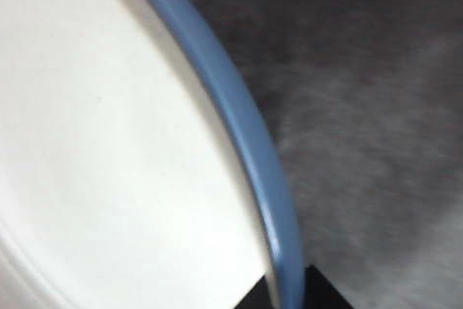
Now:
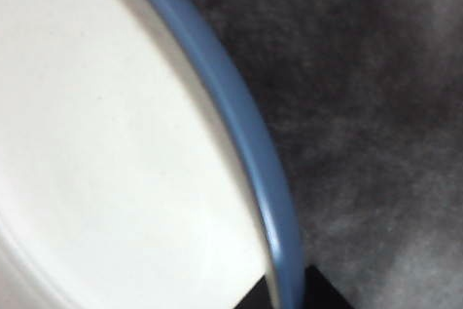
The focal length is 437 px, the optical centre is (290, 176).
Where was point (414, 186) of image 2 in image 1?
[330, 113]
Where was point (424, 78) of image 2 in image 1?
[335, 32]
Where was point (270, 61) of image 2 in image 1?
[231, 21]
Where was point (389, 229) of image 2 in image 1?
[313, 147]
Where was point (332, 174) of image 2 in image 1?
[273, 107]
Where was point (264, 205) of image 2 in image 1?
moved
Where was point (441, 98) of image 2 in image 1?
[346, 47]
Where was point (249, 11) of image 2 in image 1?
out of view
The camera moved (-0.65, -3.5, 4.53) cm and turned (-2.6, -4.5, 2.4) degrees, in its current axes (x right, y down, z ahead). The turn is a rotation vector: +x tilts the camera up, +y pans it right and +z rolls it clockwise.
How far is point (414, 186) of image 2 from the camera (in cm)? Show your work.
In image 1: (330, 113)
Lens distortion: small
Without the rotation = (330, 113) rotated by (2.6, 4.5, -2.4) degrees = (362, 89)
Shift in y = 89 − 186 = -97 px
Pixels from centre = 89 − 176 = -87 px
Depth = (focal length × move down − pixels from centre × move ahead) / shift = (437 × (-3.5) − (-87) × 4.53) / (-97) = (-1529.5 − (-394.11)) / (-97) = -1135.39 / (-97) = 11.7 cm
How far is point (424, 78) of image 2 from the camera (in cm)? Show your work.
In image 1: (335, 32)
Lens distortion: small
Without the rotation = (335, 32) rotated by (2.6, 4.5, -2.4) degrees = (364, 5)
Shift in y = 5 − 78 = -73 px
Pixels from centre = 5 − 176 = -171 px
Depth = (focal length × move down − pixels from centre × move ahead) / shift = (437 × (-3.5) − (-171) × 4.53) / (-73) = (-1529.5 − (-774.63)) / (-73) = -754.87 / (-73) = 10.3 cm
